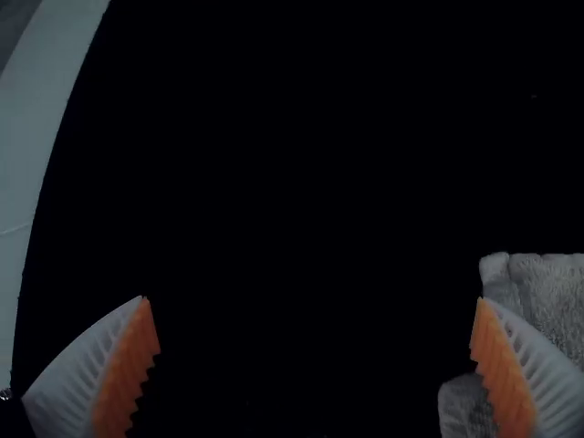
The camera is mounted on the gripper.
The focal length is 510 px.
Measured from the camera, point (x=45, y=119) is 0.373m away.
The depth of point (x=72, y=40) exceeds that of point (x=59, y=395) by 0.344m.
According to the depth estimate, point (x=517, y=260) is 0.182m from the camera.
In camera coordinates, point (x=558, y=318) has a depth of 0.171m.
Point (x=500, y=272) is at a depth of 0.184m.
